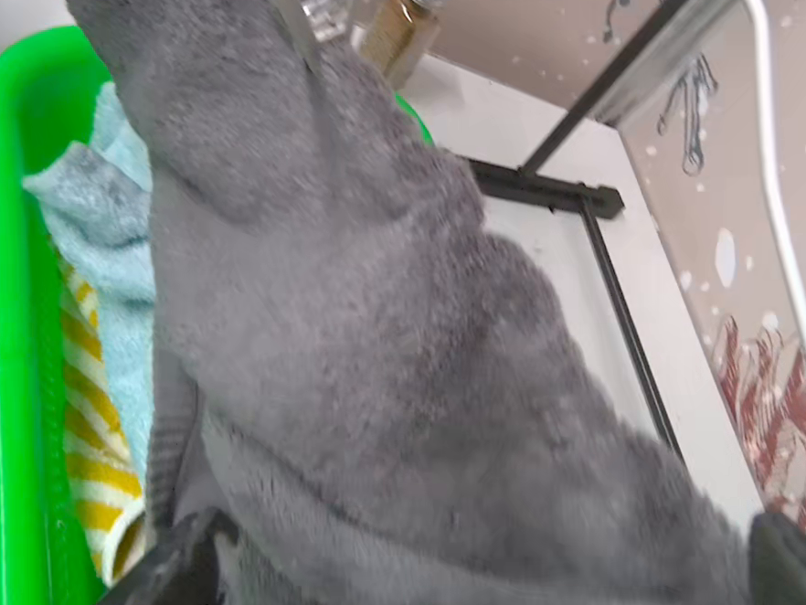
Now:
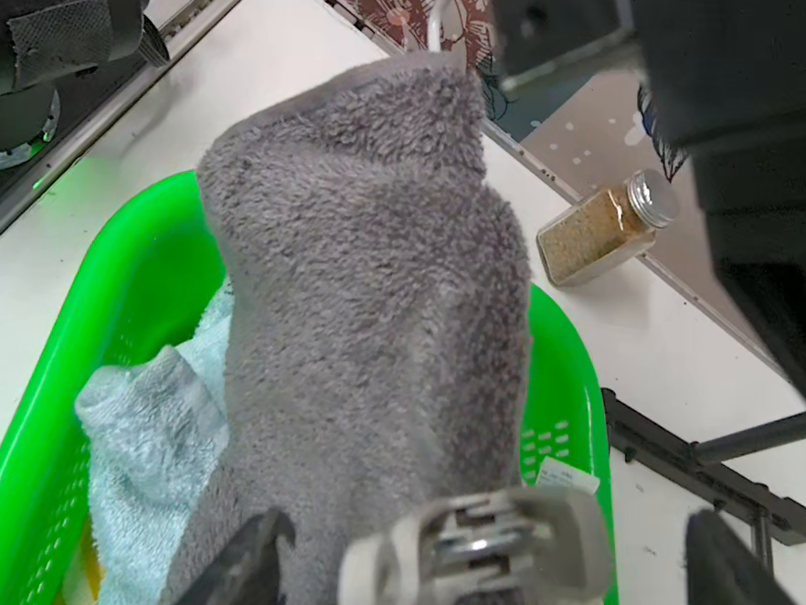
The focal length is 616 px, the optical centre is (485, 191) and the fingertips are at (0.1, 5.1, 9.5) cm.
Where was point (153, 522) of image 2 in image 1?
[120, 255]
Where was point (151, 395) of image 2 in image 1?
[79, 166]
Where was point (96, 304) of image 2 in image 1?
[2, 141]
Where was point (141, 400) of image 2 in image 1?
[73, 168]
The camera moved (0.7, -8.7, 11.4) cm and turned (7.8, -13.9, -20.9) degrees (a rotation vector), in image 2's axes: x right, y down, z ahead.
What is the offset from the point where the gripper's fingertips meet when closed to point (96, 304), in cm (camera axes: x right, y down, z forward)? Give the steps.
Same point in image 1: (2, 141)
Lens distortion: small
Corrected for the turn = (2, 141) rotated by (-7.8, 13.9, 20.9) degrees = (238, 105)
Shift in y = 105 - 304 = -199 px
Pixels from centre = 105 - 191 = -86 px
Depth = (focal length · move down - pixels from centre · move ahead) / shift = (616 · (-8.7) - (-86) · 11.4) / (-199) = (-5359.2 - (-980.4)) / (-199) = -4378.8 / (-199) = 22.0 cm
Right of the camera ≈ -14.0 cm
Down from the camera ≈ 3.8 cm
Offset = (right, down, depth) - fingertips = (-14.0, 3.8, 22.0) - (0.1, 5.1, 9.5) = (-14.1, -1.3, 12.5) cm
Would the fingertips close on that exact spot? no
